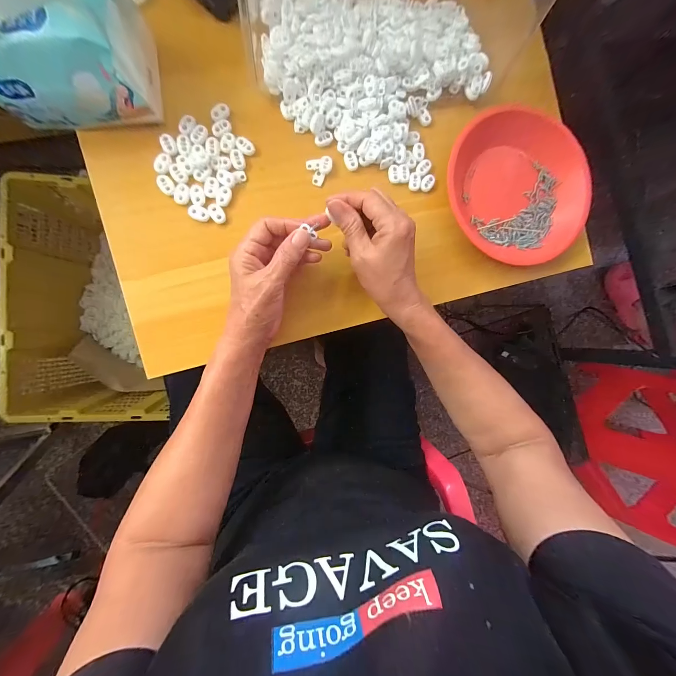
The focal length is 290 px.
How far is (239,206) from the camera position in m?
0.339

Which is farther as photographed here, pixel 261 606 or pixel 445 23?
pixel 445 23

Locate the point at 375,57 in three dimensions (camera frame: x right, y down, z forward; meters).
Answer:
(0.044, -0.325, 0.337)

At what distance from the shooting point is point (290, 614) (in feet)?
0.610

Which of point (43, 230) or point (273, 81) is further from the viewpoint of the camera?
point (43, 230)

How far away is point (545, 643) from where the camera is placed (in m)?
0.156

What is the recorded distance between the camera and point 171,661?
6.54 inches

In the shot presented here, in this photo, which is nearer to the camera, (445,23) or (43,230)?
(445,23)

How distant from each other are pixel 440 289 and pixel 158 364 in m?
0.353

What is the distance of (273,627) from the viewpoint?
0.179 m

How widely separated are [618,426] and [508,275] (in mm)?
1149

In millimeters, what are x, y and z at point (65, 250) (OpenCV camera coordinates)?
(-630, -202, 672)

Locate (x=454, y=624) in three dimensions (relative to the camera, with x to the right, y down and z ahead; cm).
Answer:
(7.1, 17.3, 17.6)

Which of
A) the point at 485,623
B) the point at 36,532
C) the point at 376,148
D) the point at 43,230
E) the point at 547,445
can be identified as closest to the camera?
the point at 485,623

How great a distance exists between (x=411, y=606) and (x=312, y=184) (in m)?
0.399

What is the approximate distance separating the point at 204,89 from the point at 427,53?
262 mm

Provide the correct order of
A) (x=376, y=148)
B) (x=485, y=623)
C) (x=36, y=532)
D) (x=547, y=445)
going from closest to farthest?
(x=485, y=623)
(x=547, y=445)
(x=376, y=148)
(x=36, y=532)

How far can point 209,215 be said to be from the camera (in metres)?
0.328

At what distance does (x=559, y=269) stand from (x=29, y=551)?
1358 millimetres

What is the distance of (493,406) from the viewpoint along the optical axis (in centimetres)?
30.6

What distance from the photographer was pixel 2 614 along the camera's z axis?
2.323 feet

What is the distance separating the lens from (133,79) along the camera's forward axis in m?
0.278

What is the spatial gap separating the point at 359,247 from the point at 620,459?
1.402 meters
